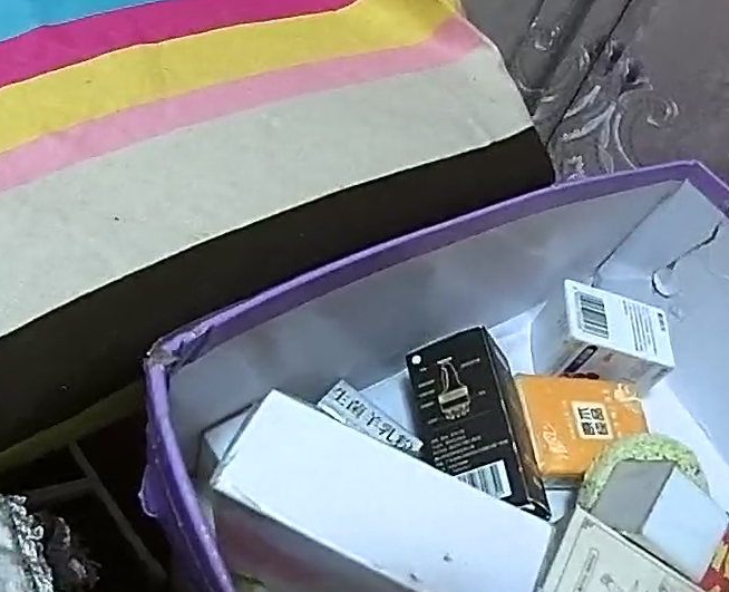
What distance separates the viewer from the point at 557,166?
0.998 m

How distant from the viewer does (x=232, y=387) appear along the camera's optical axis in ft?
0.733

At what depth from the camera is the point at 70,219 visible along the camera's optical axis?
21.7 cm

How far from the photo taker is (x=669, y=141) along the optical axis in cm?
89.0

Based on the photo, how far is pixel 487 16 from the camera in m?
0.909

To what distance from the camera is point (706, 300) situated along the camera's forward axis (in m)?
0.358

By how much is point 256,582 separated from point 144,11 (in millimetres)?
271

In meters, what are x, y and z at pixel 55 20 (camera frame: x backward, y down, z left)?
(-0.296, -0.141, 0.150)

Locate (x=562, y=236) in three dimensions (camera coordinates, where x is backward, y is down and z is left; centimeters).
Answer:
(-31.6, -3.0, -9.2)

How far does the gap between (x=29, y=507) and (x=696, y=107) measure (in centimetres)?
91.7

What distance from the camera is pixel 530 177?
309mm

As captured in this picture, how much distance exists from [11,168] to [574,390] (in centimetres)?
26.6

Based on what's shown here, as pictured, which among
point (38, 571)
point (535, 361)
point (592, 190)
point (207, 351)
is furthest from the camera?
point (535, 361)

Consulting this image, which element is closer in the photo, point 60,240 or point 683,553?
point 60,240

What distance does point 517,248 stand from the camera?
0.294 m

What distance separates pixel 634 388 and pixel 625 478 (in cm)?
7.9

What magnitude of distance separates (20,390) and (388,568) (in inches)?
4.43

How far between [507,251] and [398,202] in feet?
0.187

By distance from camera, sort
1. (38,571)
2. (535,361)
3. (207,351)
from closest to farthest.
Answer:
1. (38,571)
2. (207,351)
3. (535,361)

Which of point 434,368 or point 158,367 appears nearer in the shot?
point 158,367

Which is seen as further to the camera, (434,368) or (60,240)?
(434,368)

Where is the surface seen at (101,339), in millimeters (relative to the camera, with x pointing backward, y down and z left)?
(-192, 10, 77)

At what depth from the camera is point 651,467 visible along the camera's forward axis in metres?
0.262
